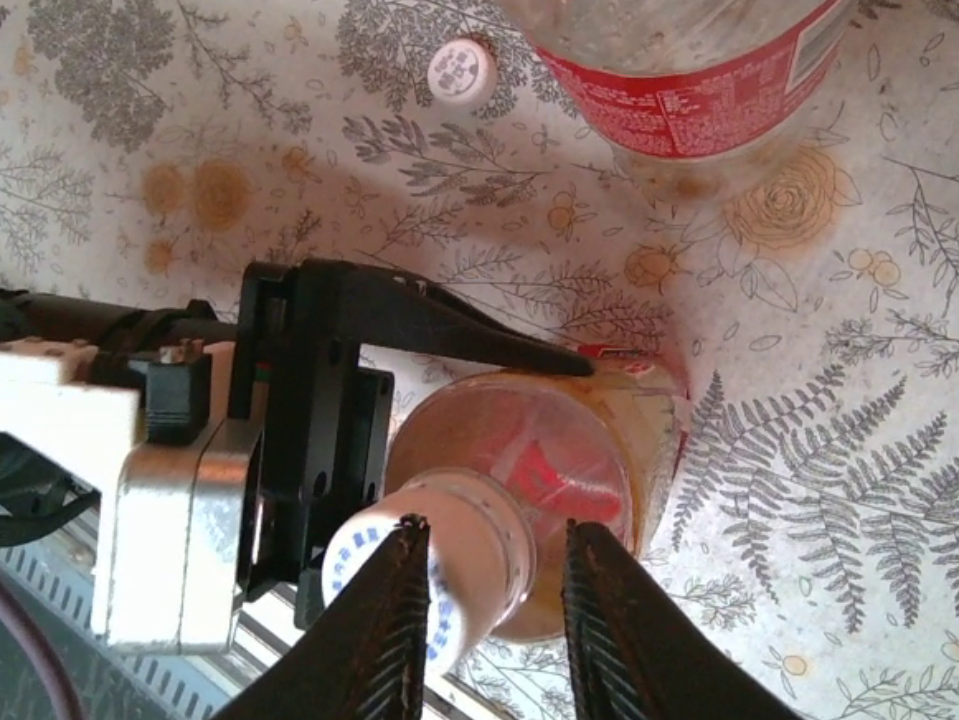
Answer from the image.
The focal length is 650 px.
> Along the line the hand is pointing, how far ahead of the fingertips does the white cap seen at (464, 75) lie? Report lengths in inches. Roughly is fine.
9 inches.
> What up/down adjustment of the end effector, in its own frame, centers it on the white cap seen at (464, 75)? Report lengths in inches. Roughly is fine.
2 inches up.
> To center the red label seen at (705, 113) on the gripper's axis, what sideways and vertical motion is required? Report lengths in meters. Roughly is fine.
0.04 meters right, 0.06 meters up.
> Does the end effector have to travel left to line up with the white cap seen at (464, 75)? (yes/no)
Yes.
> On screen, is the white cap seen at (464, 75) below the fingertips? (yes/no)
No.
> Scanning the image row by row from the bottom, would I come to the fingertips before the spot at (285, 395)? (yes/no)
Yes.
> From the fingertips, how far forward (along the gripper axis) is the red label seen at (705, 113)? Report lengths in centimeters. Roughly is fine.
6 centimeters.
